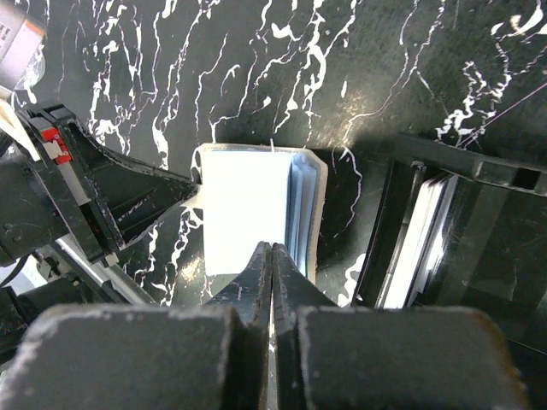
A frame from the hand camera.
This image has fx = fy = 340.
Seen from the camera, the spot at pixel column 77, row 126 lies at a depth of 8 in.
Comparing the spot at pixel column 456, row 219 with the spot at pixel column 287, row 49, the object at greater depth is the spot at pixel column 287, row 49.
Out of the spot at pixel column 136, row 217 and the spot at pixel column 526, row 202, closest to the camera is the spot at pixel column 526, row 202.
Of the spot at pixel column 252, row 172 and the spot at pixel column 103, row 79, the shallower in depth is the spot at pixel column 252, row 172.
